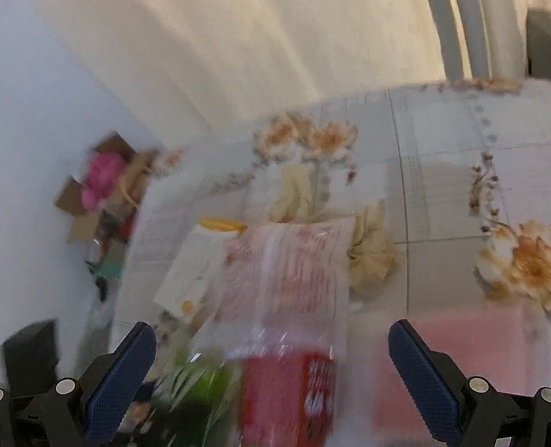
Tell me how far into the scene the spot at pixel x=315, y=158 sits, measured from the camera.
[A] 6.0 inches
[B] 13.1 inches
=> [B] 13.1 inches
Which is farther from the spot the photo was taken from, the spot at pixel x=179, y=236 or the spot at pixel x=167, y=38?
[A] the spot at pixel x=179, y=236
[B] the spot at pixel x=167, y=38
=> [B] the spot at pixel x=167, y=38
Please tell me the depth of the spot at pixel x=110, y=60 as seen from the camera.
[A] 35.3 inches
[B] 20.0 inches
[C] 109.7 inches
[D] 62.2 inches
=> [A] 35.3 inches
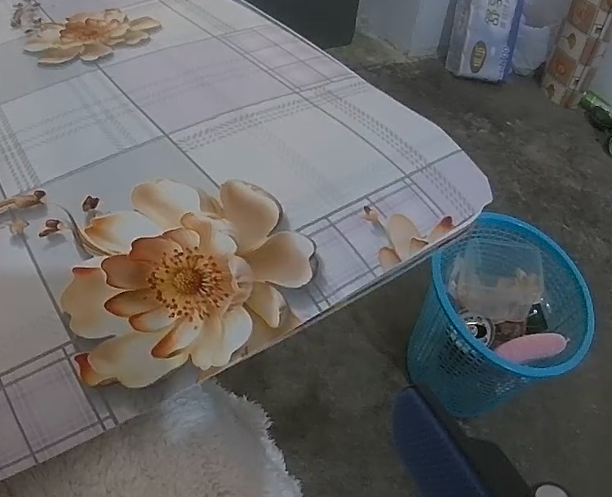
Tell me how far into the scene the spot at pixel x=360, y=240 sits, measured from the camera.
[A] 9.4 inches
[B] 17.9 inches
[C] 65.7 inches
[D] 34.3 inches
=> [A] 9.4 inches
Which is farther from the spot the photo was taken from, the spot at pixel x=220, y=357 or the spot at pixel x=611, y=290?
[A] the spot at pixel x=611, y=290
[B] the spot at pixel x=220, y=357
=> [A] the spot at pixel x=611, y=290
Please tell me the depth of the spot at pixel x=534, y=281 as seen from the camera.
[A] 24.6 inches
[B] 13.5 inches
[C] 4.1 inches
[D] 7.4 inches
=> [A] 24.6 inches
